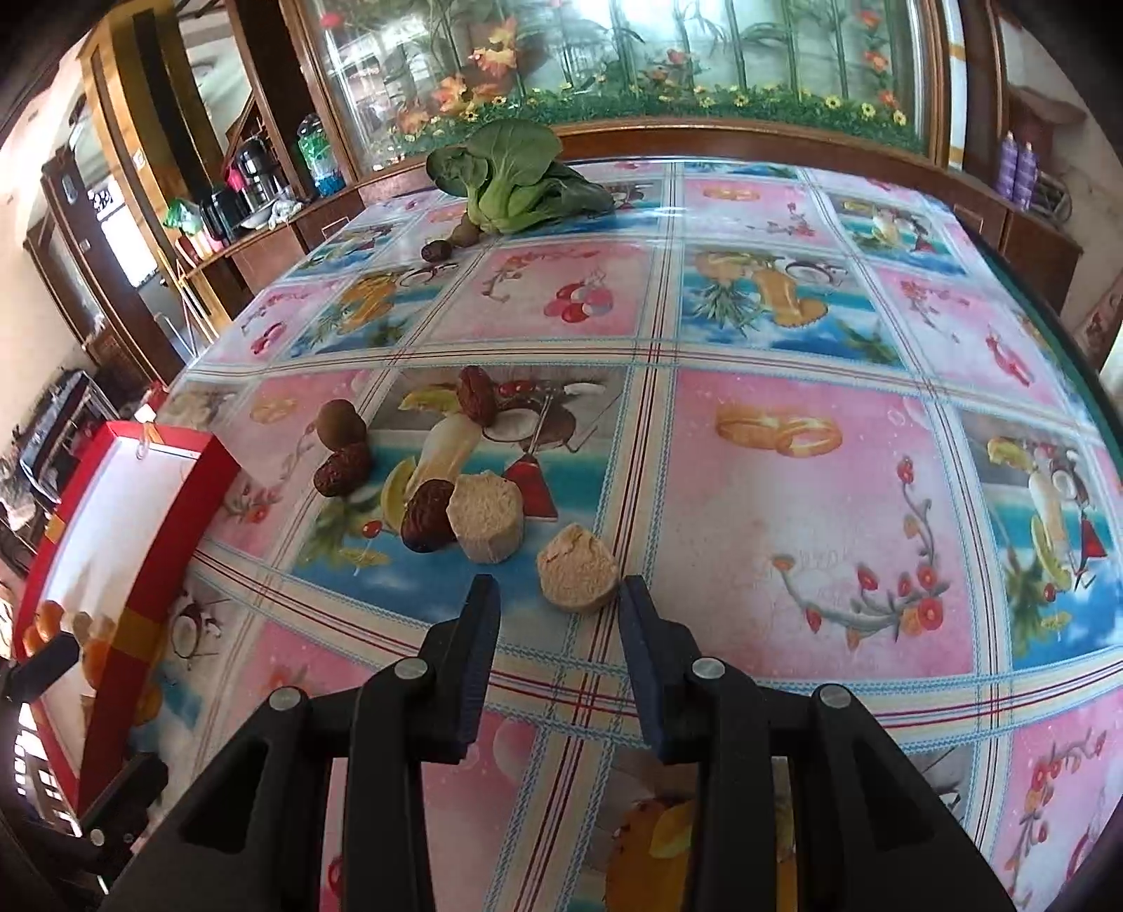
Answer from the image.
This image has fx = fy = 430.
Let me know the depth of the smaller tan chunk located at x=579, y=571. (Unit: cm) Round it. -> about 12 cm
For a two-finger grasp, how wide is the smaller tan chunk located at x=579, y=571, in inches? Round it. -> about 1 in
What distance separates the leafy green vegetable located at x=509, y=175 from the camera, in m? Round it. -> about 0.27 m
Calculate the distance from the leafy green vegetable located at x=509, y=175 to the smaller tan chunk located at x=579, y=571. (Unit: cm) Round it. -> about 30 cm
